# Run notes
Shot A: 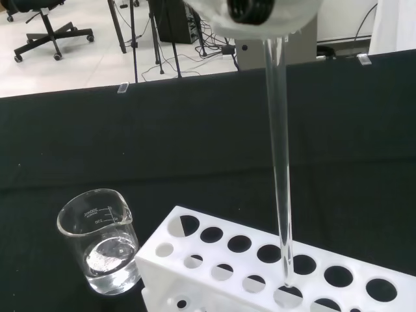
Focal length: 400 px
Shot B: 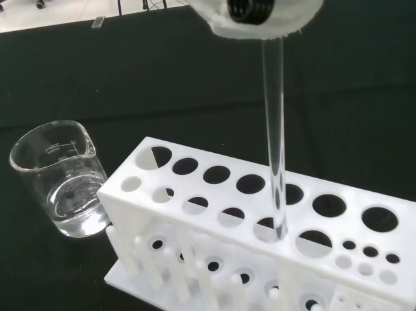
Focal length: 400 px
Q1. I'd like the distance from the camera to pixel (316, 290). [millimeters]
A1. 313

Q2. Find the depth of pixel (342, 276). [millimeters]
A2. 230

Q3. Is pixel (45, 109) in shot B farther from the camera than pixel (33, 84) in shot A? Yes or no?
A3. No.

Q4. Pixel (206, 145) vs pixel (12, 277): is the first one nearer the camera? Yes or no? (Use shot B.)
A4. No.

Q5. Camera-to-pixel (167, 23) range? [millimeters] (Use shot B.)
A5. 734

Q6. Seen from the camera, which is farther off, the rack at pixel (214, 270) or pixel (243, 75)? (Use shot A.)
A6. pixel (243, 75)

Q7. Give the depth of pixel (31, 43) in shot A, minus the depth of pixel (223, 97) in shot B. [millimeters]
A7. 2809

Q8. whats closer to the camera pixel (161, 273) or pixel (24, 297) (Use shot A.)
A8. pixel (161, 273)

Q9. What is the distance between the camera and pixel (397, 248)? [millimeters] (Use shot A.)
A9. 437

